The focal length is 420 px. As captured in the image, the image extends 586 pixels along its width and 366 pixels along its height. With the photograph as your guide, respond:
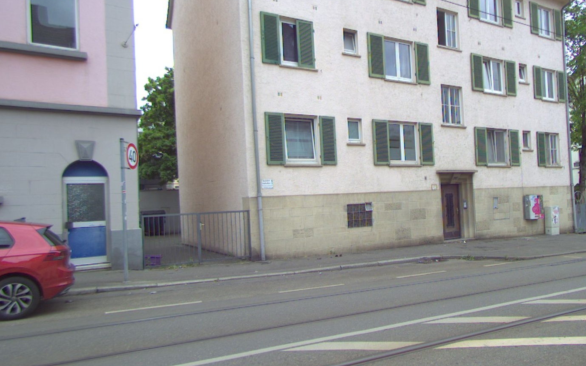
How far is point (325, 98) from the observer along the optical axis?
1359 centimetres

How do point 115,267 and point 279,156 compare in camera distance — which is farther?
point 279,156

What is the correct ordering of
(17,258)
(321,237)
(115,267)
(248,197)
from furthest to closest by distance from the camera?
(321,237) → (248,197) → (115,267) → (17,258)

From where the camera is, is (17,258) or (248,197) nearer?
(17,258)

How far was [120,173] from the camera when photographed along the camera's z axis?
942 centimetres

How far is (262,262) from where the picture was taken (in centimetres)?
1106

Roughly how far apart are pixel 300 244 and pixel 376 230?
9.66 ft

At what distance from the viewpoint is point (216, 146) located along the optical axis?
48.4ft

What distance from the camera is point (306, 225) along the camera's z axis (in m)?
13.0

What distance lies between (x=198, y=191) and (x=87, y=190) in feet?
22.0

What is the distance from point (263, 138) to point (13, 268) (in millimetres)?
7111

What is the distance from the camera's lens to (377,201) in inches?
560

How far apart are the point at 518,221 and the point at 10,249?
17735 mm

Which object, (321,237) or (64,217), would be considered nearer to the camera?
(64,217)

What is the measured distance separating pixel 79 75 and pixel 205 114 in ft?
18.4

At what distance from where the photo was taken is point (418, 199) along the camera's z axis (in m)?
15.0

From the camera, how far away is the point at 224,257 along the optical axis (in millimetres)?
11986

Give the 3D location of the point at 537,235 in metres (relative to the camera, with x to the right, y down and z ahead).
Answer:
(9.71, 1.98, 15.86)

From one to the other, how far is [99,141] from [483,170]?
13871 millimetres

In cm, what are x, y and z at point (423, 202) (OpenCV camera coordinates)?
(483, 68, 1514)

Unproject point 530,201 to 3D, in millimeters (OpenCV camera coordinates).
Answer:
(10380, 748, 17470)

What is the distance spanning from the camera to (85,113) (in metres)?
10.6

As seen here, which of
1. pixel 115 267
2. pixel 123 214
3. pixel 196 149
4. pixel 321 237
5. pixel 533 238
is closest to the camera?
pixel 115 267
